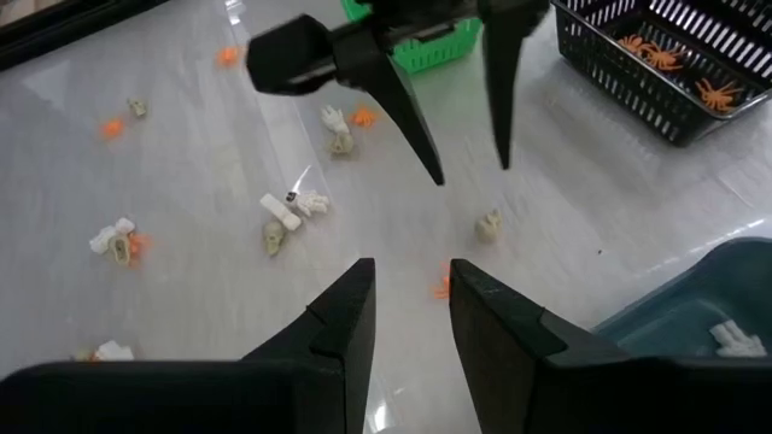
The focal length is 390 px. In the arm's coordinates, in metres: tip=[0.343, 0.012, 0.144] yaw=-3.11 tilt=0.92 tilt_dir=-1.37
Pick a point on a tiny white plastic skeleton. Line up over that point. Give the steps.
Tiny white plastic skeleton: at (309, 203)
Going straight down, the gripper lands at: (456, 370)
Gap right in the image ≈ -0.098 m
Gap up in the image ≈ 0.121 m
Image right, in the arm's axes = (cos(yaw), sin(yaw)) = (cos(-3.11), sin(-3.11)) = (-1.000, -0.032)
Image up, in the arm's axes = (-sin(yaw), cos(yaw)) = (0.032, -1.000)
Move = gap right · image right + gap up · image up = -0.098 · (-1.000, -0.032) + 0.121 · (0.032, -1.000) = (0.102, -0.118) m
Goal = tip + move = (0.343, 0.012) + (0.102, -0.118) = (0.445, -0.106) m
Length of the move = √(0.102² + (-0.118)²) = 0.156 m
Lined up already (within 0.02 m)? 0.156 ≥ 0.02, so no
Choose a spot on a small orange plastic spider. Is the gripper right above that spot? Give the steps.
Small orange plastic spider: at (666, 56)
Going straight down, the gripper lands at: (456, 370)
Gap right in the image ≈ 0.187 m
Gap up in the image ≈ 0.226 m
Image right, in the arm's axes = (cos(yaw), sin(yaw)) = (cos(-3.11), sin(-3.11)) = (-1.000, -0.032)
Image up, in the arm's axes = (-sin(yaw), cos(yaw)) = (0.032, -1.000)
Move = gap right · image right + gap up · image up = 0.187 · (-1.000, -0.032) + 0.226 · (0.032, -1.000) = (-0.180, -0.232) m
Goal = tip + move = (0.343, 0.012) + (-0.180, -0.232) = (0.163, -0.220) m
Length of the move = √((-0.180)² + (-0.232)²) = 0.294 m
Lined up (within 0.02 m)? 0.294 ≥ 0.02, so no
